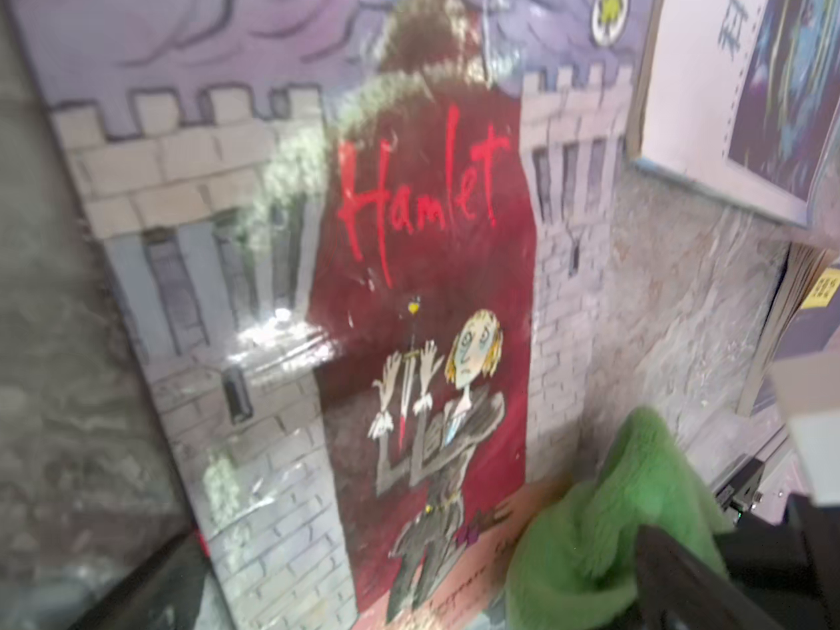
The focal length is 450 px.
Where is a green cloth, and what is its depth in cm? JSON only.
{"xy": [572, 578], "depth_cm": 16.2}
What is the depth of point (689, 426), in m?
0.288
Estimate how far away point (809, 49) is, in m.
0.235
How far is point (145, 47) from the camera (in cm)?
7.0
